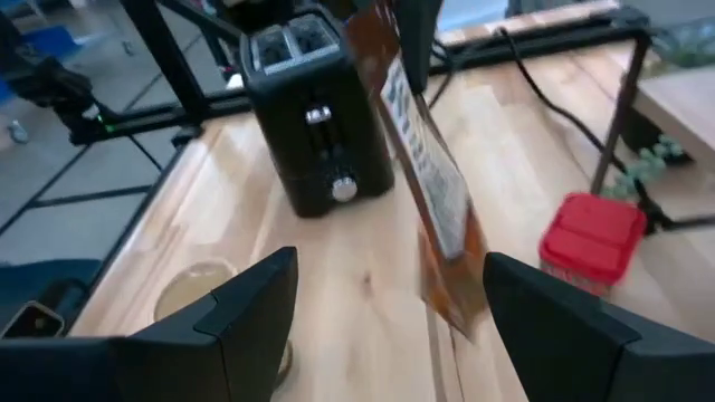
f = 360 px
How far forward is the packet at (430, 191), measured from the fingertips along where the gripper points? Answer: 1.8 cm
does the gripper need to shift right to line up with the packet at (430, 191)
True or false? Answer: True
Give the vertical distance between the gripper's pointing direction and the packet at (430, 191) in the hand-mounted camera view. Answer: 1.7 cm up
